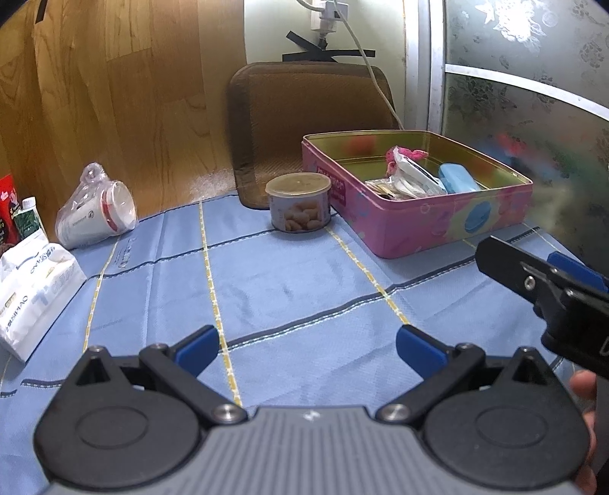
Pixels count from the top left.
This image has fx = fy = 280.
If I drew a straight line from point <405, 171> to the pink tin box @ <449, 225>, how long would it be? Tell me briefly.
distance from point <405, 171> to the pink tin box @ <449, 225> is roughly 127 millimeters
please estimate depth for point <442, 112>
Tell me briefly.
From where the picture was taken, point <442, 112> is about 594 millimeters away.
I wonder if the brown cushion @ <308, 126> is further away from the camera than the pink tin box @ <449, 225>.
yes
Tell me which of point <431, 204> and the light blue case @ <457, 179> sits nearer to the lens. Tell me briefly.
Depth-wise, of point <431, 204> and the light blue case @ <457, 179>, the nearer is point <431, 204>.
